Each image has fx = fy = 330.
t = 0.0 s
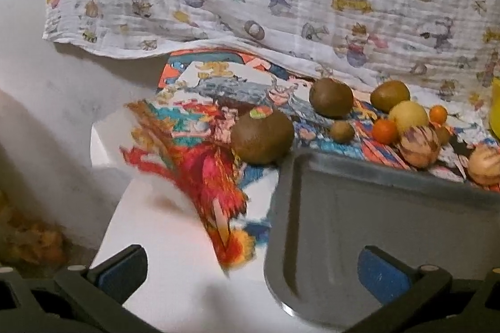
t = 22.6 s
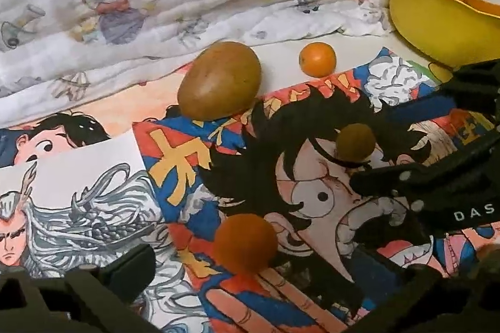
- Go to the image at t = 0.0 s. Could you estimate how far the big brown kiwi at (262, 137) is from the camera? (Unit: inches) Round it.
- About 12 in
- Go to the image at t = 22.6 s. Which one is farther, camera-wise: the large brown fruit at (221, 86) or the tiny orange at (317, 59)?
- The tiny orange
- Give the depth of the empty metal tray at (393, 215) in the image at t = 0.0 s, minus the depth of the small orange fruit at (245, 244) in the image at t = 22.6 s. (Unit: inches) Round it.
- 5 in
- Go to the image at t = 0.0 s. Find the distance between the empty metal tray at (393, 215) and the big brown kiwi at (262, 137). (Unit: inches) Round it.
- About 6 in
